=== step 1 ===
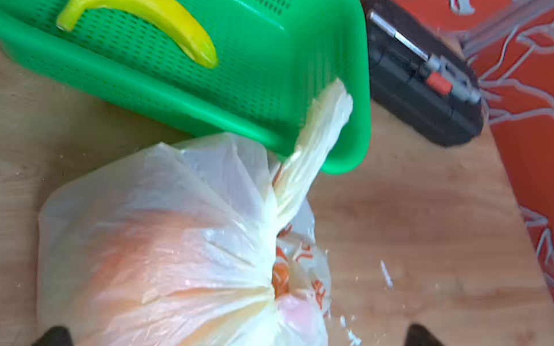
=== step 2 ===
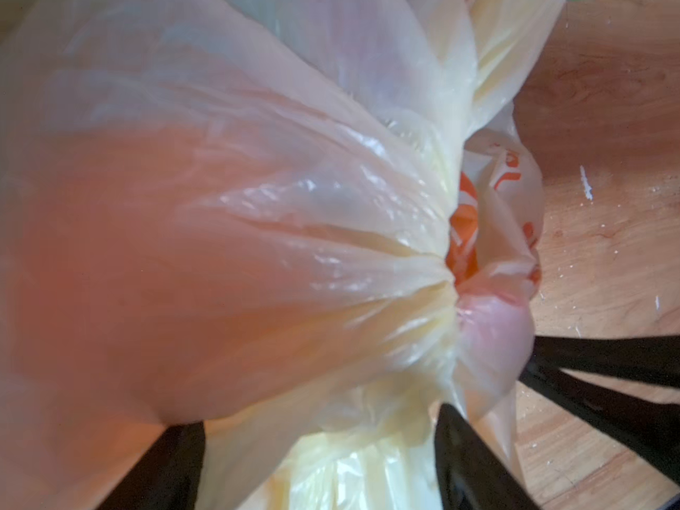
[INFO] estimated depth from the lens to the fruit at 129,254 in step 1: 22 centimetres
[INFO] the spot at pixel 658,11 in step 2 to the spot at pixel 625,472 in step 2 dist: 38 centimetres
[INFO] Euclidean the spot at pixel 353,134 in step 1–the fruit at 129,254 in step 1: 25 centimetres
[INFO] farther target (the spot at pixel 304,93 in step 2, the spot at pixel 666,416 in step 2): the spot at pixel 666,416 in step 2
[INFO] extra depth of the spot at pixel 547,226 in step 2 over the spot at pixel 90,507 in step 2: 19 centimetres
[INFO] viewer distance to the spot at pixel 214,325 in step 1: 22 centimetres
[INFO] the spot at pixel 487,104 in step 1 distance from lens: 87 centimetres
